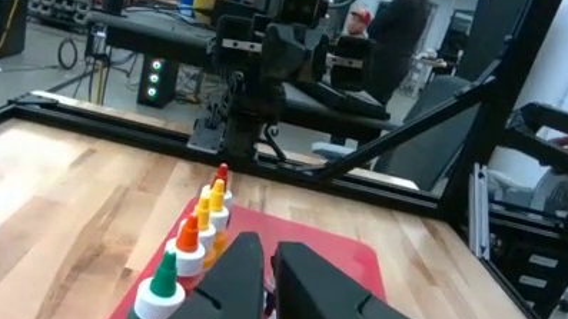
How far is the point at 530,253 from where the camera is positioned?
80.2 centimetres

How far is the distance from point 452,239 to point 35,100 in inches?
27.53

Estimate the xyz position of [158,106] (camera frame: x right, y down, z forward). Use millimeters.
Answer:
(-1105, -462, 3972)

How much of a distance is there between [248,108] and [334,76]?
0.543ft

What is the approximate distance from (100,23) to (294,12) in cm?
63.9

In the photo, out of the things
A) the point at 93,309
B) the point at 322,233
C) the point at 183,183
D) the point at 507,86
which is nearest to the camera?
the point at 93,309

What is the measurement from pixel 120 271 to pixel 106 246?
4.1cm

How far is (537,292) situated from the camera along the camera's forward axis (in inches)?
32.41

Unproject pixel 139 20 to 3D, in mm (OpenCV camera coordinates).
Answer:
(-337, -322, 1053)

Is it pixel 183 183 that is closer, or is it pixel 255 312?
pixel 255 312

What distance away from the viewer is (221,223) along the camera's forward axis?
1.188 feet

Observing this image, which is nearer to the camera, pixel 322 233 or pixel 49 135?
pixel 322 233

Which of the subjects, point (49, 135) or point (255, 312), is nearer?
point (255, 312)

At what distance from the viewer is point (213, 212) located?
360 millimetres

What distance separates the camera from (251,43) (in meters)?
0.556

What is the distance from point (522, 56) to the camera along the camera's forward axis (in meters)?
0.693

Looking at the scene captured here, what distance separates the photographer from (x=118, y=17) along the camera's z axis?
1026 millimetres

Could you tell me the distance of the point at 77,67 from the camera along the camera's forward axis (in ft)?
14.166

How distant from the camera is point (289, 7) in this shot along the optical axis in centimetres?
56.8

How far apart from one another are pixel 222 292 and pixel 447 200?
768mm

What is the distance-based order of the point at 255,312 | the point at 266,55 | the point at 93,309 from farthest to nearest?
the point at 266,55
the point at 93,309
the point at 255,312

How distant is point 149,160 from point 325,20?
0.320 metres

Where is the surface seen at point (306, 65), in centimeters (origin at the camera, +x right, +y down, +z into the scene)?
(2.4, -10.5, 52.6)
